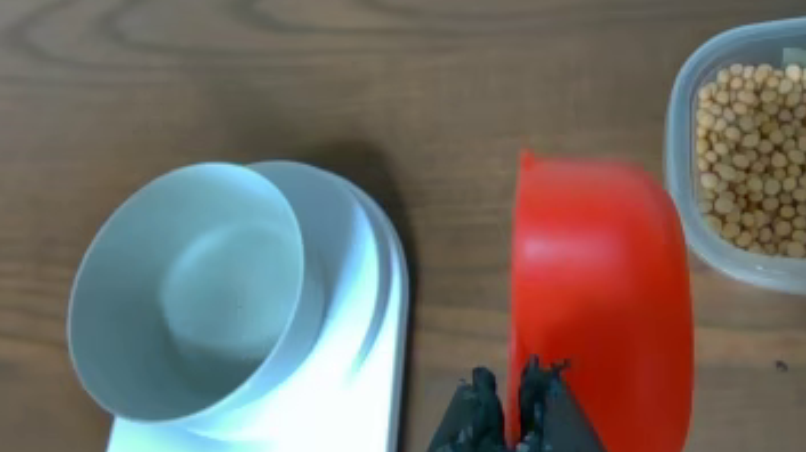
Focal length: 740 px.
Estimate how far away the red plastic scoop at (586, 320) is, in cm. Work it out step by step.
True span ≈ 2.8 cm
Endpoints: (512, 318), (690, 324)
Span in pixels = √((690 - 512)² + (324 - 318)²) = 178 px
Distance from the camera = focal length × true span / span in pixels = 740 × 2.8 / 178 = 11.6 cm
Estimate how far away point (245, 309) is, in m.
0.365
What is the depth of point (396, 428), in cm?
35.0
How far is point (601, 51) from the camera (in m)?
0.422
